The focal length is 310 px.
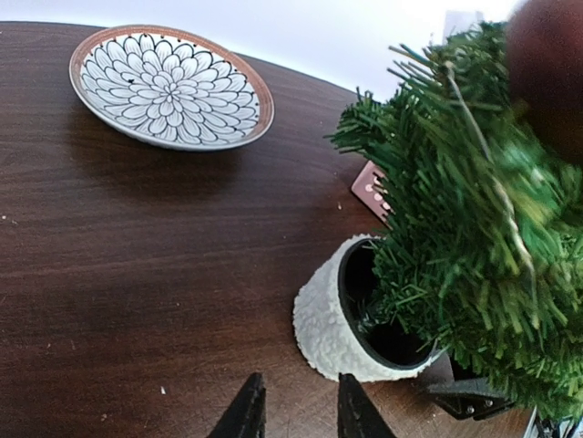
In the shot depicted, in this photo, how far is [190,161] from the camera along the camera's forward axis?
252 millimetres

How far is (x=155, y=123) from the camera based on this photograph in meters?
0.238

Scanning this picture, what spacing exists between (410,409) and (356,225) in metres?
0.198

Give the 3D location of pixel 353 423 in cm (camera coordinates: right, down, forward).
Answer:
(1.3, 4.8, 6.4)

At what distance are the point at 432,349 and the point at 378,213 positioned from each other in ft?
0.652

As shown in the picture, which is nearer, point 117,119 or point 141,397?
point 141,397

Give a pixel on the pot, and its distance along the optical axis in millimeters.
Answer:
(332, 319), 179 millimeters

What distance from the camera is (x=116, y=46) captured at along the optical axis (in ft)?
0.787

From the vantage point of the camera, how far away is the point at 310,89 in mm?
469

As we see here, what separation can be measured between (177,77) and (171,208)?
168mm

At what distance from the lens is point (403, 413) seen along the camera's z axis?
0.228 meters

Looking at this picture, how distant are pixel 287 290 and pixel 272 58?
428mm

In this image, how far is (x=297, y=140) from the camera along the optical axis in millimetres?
362

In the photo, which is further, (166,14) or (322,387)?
(166,14)

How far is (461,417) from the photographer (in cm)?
20.1

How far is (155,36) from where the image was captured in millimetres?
276

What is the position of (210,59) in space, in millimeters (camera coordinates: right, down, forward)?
(-105, -199, 315)

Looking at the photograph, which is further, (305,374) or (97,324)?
(305,374)
